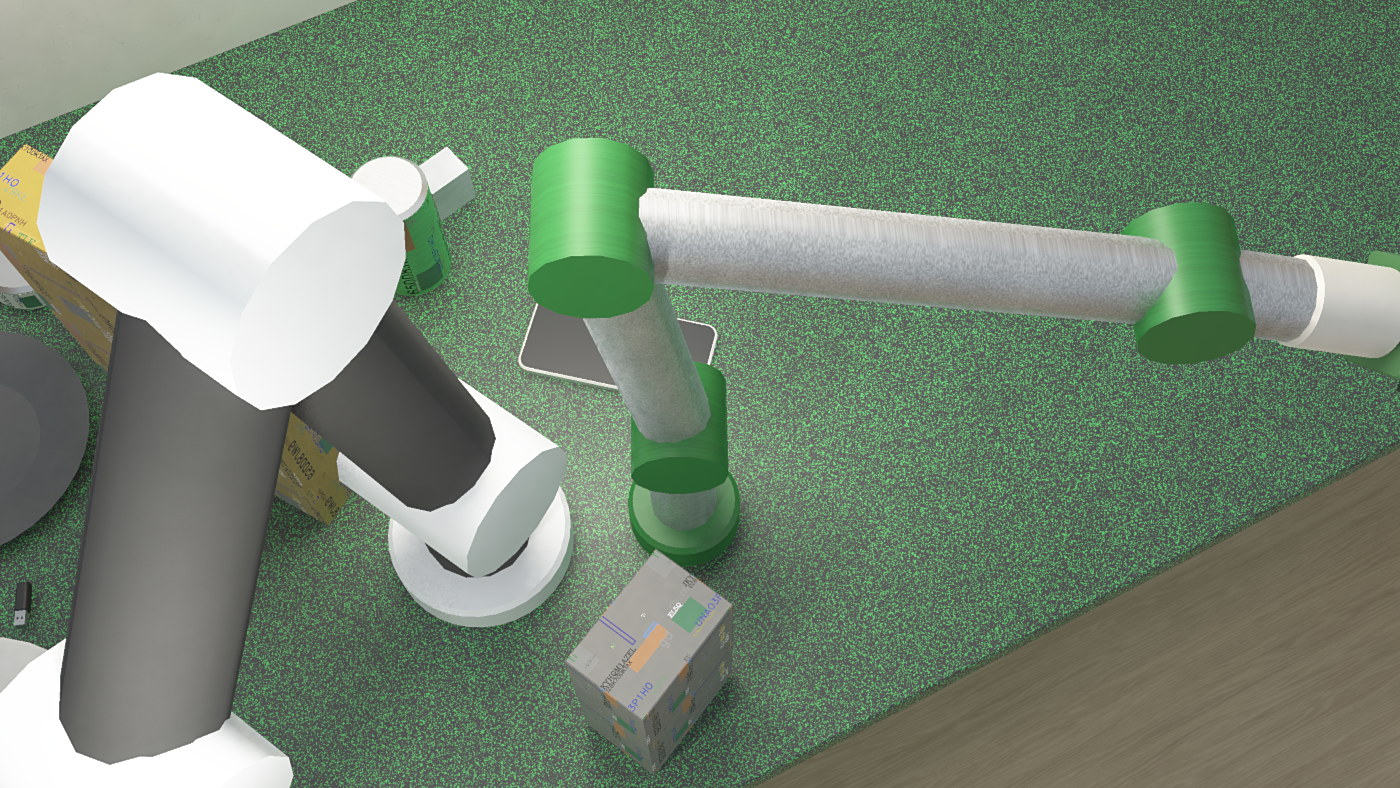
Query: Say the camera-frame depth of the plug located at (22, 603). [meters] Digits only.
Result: 1.134
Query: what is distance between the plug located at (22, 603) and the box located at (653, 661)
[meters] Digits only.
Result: 0.534
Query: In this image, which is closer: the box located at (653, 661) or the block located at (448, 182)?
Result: box
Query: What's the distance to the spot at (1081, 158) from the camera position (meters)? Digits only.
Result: 1.315
